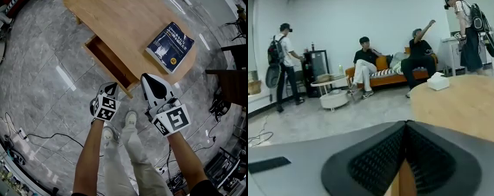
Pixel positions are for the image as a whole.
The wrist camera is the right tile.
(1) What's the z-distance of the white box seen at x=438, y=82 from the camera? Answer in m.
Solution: It's about 0.66 meters away.
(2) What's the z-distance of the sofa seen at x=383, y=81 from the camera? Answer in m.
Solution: It's about 2.33 meters away.
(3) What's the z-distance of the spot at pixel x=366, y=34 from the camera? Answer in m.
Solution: It's about 2.70 meters away.
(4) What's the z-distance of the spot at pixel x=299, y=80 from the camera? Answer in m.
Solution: It's about 3.34 meters away.
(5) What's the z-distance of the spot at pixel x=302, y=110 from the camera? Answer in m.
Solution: It's about 2.39 meters away.
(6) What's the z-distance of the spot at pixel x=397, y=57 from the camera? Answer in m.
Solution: It's about 2.47 meters away.
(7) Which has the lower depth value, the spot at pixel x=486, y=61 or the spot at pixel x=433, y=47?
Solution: The spot at pixel x=486, y=61 is closest.
